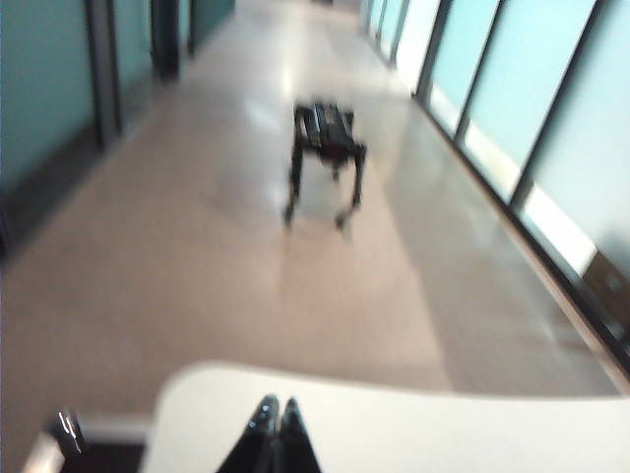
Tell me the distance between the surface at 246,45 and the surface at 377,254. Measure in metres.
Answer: 4.40m
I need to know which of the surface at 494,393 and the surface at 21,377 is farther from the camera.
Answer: the surface at 494,393
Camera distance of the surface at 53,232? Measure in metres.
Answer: 1.86m
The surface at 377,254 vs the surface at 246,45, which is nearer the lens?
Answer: the surface at 377,254
